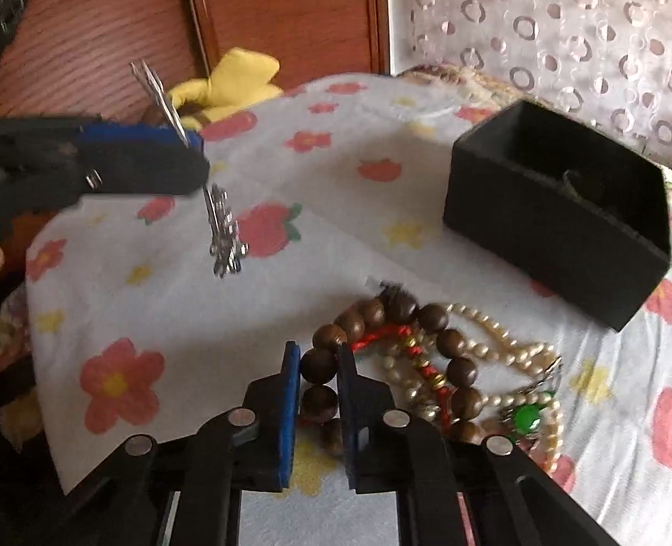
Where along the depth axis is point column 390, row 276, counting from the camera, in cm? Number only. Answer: 17.2
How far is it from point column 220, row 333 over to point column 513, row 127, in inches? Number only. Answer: 9.2
